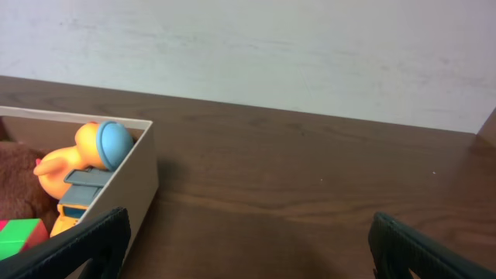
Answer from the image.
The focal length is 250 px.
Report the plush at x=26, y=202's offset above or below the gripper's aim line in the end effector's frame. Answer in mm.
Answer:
down 79 millimetres
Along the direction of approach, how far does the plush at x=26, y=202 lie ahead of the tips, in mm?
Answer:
112 millimetres
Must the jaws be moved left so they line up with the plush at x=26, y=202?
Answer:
yep
